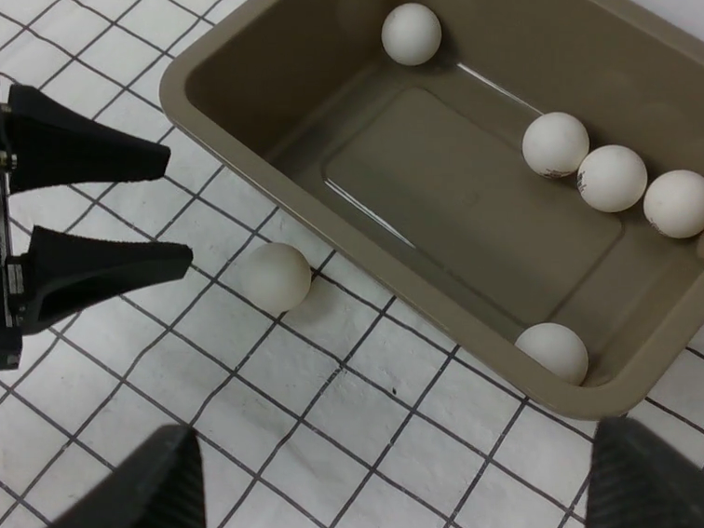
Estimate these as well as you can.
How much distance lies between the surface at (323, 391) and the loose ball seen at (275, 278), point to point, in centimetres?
6.8

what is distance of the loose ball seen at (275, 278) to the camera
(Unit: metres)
0.474

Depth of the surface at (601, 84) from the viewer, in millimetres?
518

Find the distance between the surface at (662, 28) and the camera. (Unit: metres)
0.471

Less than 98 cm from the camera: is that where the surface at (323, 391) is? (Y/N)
Y

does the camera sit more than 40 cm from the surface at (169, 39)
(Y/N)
Y

